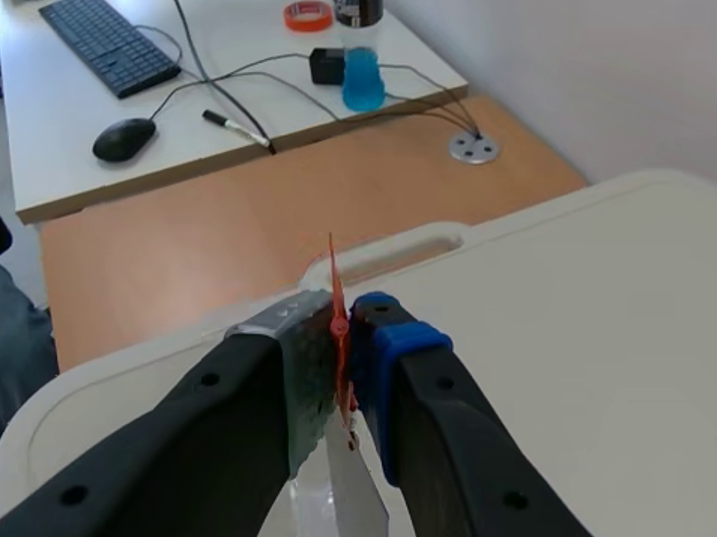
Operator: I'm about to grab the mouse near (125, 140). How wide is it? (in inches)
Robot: Approximately 2.2 inches.
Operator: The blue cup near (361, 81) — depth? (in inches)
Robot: Approximately 36.2 inches.
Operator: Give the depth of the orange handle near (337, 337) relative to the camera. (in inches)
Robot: Approximately 4.9 inches.
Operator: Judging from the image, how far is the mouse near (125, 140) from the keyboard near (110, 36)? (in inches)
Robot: Approximately 14.2 inches.
